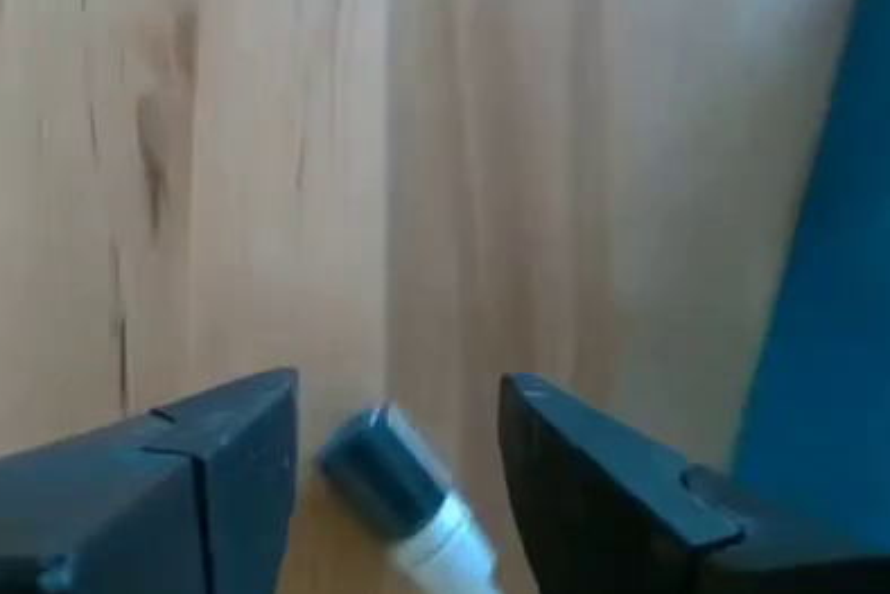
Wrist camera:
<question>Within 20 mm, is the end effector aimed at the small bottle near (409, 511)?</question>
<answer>no</answer>
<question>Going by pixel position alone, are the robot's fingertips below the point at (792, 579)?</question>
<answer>no</answer>
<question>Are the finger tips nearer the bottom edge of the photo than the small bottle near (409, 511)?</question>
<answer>no</answer>
